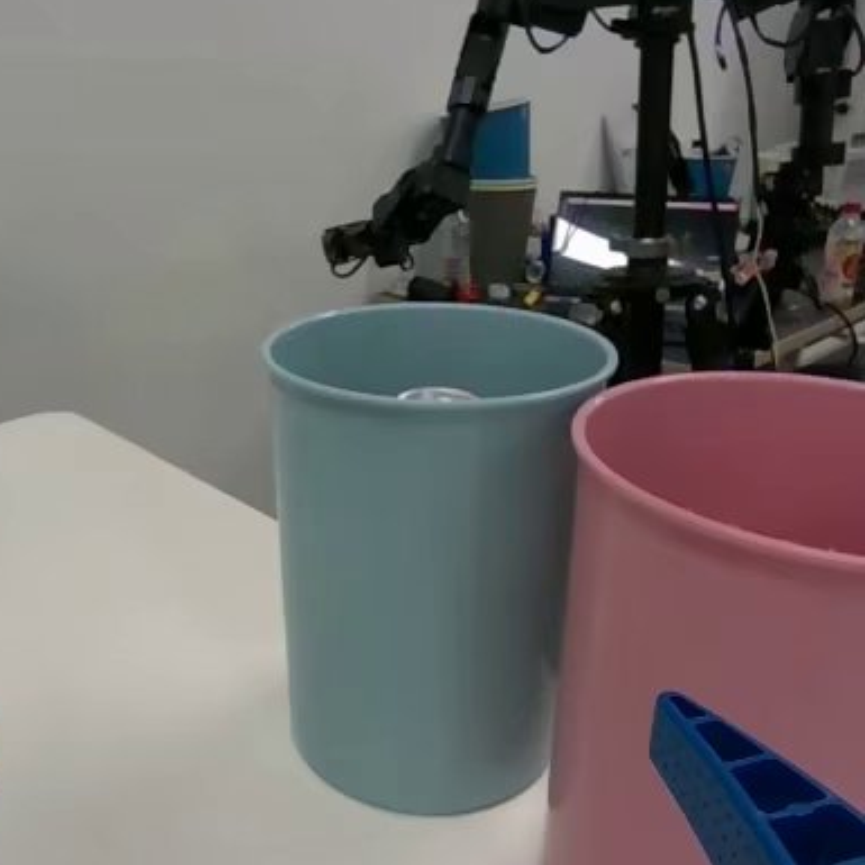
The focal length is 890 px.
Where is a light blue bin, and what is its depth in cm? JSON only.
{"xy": [430, 576], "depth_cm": 37.7}
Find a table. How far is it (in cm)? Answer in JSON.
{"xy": [77, 697], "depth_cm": 53.0}
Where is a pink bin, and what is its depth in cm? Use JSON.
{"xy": [742, 672], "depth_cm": 25.6}
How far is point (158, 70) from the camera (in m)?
1.500
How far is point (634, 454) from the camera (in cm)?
36.6
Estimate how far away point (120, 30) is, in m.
1.435
